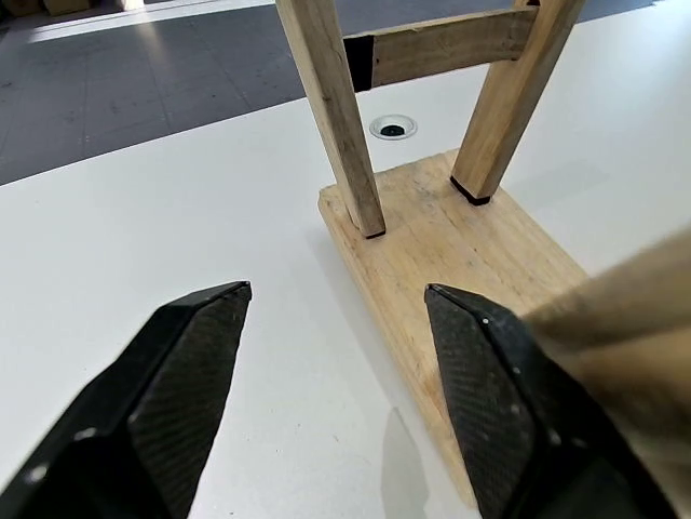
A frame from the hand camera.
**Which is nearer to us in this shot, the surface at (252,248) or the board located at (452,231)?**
Measured from the camera, the closer of the surface at (252,248) and the board located at (452,231) is the board located at (452,231).

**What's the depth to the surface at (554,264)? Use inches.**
From the lens, the surface at (554,264) is about 8.9in away.

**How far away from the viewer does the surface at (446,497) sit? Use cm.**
Along the camera's viewing axis, the surface at (446,497) is 17.5cm out.

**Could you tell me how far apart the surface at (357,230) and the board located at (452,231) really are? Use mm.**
Between the surface at (357,230) and the board located at (452,231), the distance is 71mm.

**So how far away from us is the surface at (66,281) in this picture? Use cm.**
The estimated depth of the surface at (66,281) from the camera is 27.7cm.

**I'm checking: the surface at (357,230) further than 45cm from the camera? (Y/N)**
N

